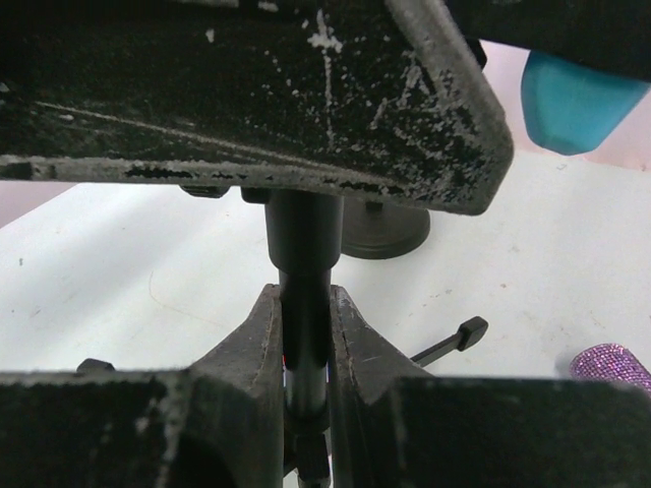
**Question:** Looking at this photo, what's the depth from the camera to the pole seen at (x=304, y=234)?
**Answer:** 10.4 cm

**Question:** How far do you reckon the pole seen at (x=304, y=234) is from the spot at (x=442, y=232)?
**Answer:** 35.0 cm

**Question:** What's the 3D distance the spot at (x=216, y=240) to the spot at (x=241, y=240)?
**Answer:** 2.7 cm

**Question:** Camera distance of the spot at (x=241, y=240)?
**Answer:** 44.4 cm

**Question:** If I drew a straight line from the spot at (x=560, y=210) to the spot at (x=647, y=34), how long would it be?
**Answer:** 43.1 cm

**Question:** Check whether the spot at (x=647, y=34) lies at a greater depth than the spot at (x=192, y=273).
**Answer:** no

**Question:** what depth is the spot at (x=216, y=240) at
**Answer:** 44.7 cm

